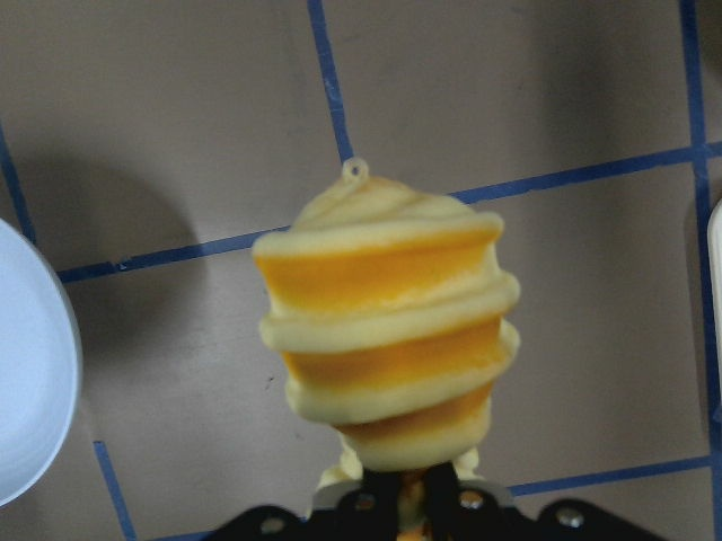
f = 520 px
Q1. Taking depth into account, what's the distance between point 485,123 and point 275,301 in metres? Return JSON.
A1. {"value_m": 0.288}

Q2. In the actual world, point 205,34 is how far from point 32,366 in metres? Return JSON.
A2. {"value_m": 0.287}

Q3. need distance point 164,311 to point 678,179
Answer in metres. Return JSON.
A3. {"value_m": 0.385}

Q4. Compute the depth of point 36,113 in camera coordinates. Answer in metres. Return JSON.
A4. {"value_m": 0.370}

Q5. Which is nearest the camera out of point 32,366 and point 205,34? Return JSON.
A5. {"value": "point 205,34"}

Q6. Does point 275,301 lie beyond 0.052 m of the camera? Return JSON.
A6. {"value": true}

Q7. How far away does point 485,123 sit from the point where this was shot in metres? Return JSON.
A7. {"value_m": 0.361}

